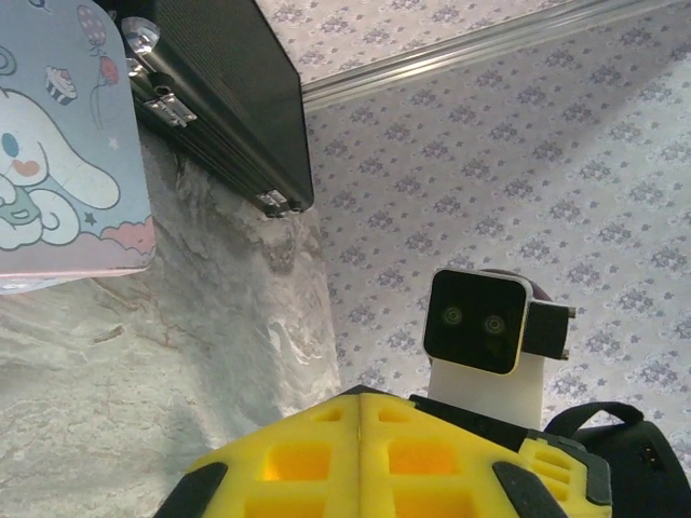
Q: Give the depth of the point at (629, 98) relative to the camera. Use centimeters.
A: About 74.5 cm.
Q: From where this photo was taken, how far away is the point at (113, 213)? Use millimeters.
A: About 185 mm.
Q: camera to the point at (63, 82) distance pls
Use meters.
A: About 0.171 m.
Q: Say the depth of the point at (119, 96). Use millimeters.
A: About 201 mm.
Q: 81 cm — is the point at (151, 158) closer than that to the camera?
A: Yes.
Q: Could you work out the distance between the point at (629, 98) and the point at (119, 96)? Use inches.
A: About 33.1 in.
